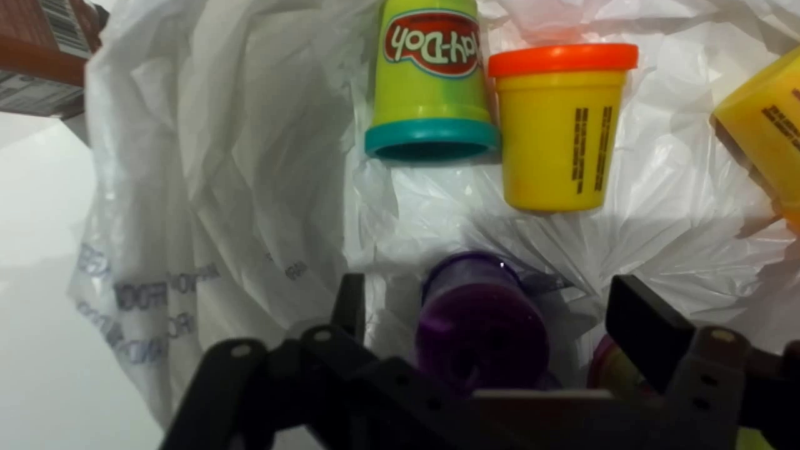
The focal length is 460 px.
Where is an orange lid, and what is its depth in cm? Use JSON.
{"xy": [584, 57], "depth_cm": 14.5}
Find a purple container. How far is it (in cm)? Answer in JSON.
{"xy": [482, 333], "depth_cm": 15.0}
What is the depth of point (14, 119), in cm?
21.5
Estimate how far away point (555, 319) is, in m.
0.199
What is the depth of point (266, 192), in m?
0.195
